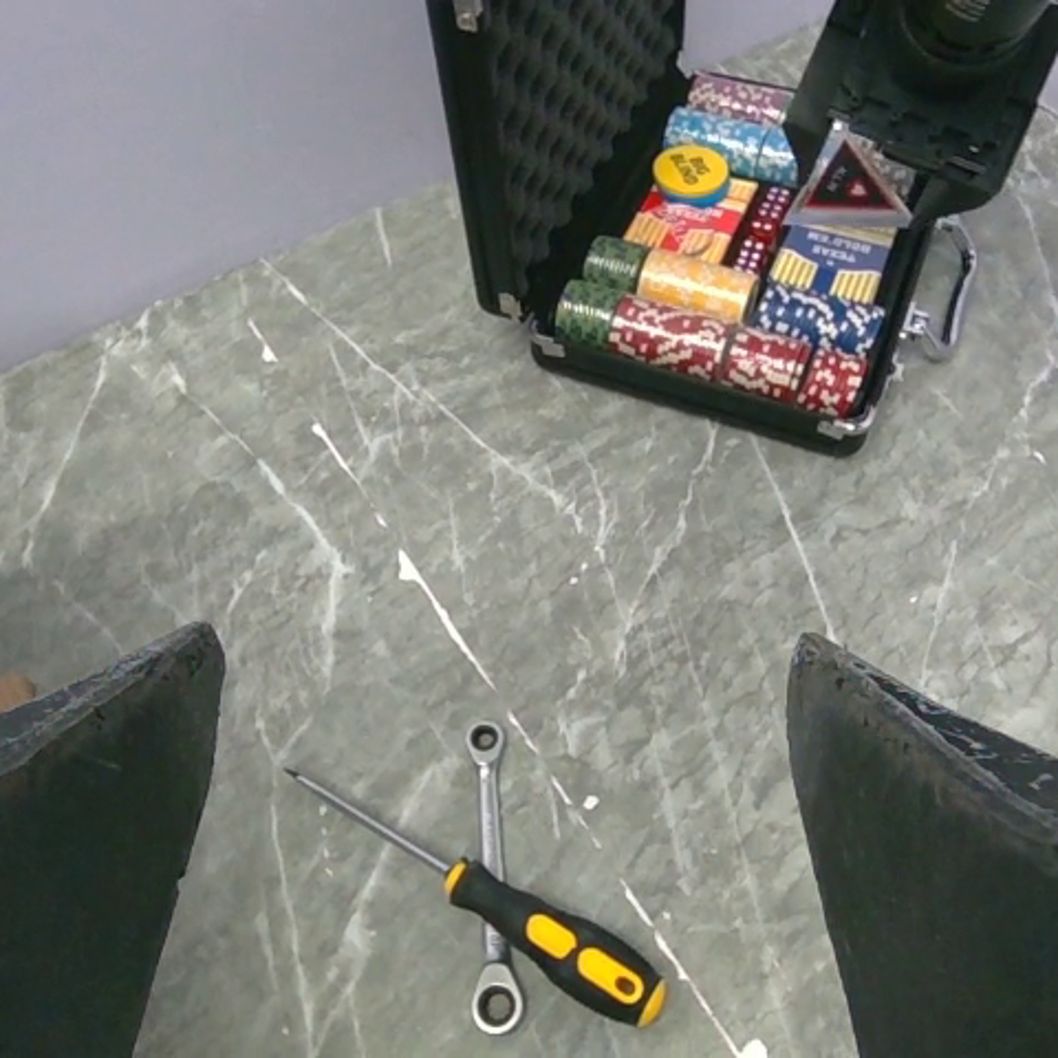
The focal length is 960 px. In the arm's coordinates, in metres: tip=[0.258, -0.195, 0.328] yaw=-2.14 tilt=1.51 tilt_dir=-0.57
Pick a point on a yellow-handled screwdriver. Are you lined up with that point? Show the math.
Yellow-handled screwdriver: pixel (600, 970)
Where the gripper would land if lowered vertically: (550, 1004)
Offset right in the picture ≈ 0.020 m
Offset up in the picture ≈ 0.007 m
Picture right, in the arm's axes = (cos(yaw), sin(yaw)) = (cos(-2.14), sin(-2.14)) = (-0.539, -0.842)
Picture up, in the arm's axes = (-sin(yaw), cos(yaw)) = (0.842, -0.539)
Move = offset right × picture right + offset up × picture up = 0.020 × (-0.539, -0.842) + 0.007 × (0.842, -0.539) = (-0.005, -0.021) m
New position = tip + move = (0.258, -0.195) + (-0.005, -0.021) = (0.253, -0.216) m
Length of the move = √((-0.005)² + (-0.021)²) = 0.022 m
Lined up (within 0.02 m)? 0.022 ≥ 0.02, so no
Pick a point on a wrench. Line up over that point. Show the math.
Wrench: pixel (494, 992)
Where the gripper would land if lowered vertically: (550, 1004)
Offset right in the picture ≈ -0.024 m
Offset up in the picture ≈ 0.004 m
Picture right, in the arm's axes = (cos(yaw), sin(yaw)) = (cos(-2.14), sin(-2.14)) = (-0.539, -0.842)
Picture up, in the arm's axes = (-sin(yaw), cos(yaw)) = (0.842, -0.539)
Move = offset right × picture right + offset up × picture up = -0.024 × (-0.539, -0.842) + 0.004 × (0.842, -0.539) = (0.016, 0.018) m
New position = tip + move = (0.258, -0.195) + (0.016, 0.018) = (0.274, -0.177) m
Length of the move = √(0.016² + 0.018²) = 0.024 m
Already lined up (within 0.02 m)? 0.024 ≥ 0.02, so no
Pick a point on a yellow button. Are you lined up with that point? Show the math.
Yellow button: pixel (547, 931)
Where the gripper would land if lowered vertically: (550, 1004)
Offset right in the picture ≈ -0.001 m
Offset up in the picture ≈ 0.023 m
Picture right, in the arm's axes = (cos(yaw), sin(yaw)) = (cos(-2.14), sin(-2.14)) = (-0.539, -0.842)
Picture up, in the arm's axes = (-sin(yaw), cos(yaw)) = (0.842, -0.539)
Move = offset right × picture right + offset up × picture up = -0.001 × (-0.539, -0.842) + 0.023 × (0.842, -0.539) = (0.020, -0.012) m
New position = tip + move = (0.258, -0.195) + (0.020, -0.012) = (0.278, -0.207) m
Length of the move = √(0.020² + (-0.012)²) = 0.023 m
Lined up (within 0.02 m)? 0.023 ≥ 0.02, so no
